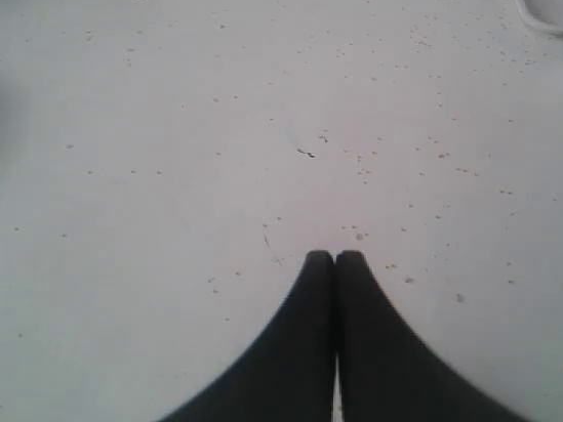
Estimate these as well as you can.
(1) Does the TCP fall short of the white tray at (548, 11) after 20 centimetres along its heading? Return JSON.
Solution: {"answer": true}
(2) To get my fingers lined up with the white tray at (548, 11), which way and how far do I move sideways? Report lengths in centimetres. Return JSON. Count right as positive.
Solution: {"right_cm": 17.7}
